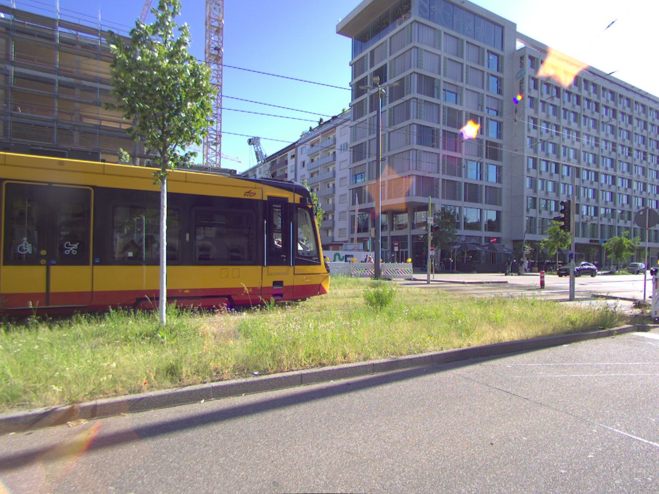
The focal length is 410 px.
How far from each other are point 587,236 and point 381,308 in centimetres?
7132

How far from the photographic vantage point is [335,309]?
9373 millimetres

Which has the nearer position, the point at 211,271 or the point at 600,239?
the point at 211,271

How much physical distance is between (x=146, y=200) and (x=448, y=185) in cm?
4973

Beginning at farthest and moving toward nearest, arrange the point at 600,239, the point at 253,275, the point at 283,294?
1. the point at 600,239
2. the point at 283,294
3. the point at 253,275

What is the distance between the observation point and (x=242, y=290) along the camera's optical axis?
998 cm

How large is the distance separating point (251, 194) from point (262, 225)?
0.81 metres

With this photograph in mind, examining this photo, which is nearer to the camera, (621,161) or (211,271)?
(211,271)

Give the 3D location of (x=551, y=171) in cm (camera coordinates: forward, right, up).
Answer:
(6267, 3408, 1116)

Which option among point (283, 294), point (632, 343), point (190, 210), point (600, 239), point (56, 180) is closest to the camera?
point (632, 343)

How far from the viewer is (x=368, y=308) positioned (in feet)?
30.2

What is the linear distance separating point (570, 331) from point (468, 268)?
4186 centimetres

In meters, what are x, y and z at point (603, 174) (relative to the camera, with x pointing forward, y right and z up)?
(71.12, 47.53, 12.10)

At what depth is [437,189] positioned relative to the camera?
52.6 metres

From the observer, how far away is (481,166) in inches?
2249

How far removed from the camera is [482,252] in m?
57.7

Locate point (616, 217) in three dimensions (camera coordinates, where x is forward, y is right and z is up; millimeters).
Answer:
(72916, 51142, 4970)

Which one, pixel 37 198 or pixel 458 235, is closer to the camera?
pixel 37 198

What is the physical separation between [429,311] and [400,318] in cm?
137

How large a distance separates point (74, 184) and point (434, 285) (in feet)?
49.6

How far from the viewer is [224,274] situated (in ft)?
31.8

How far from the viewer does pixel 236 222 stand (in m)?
9.85

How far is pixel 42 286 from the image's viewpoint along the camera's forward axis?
7.92m
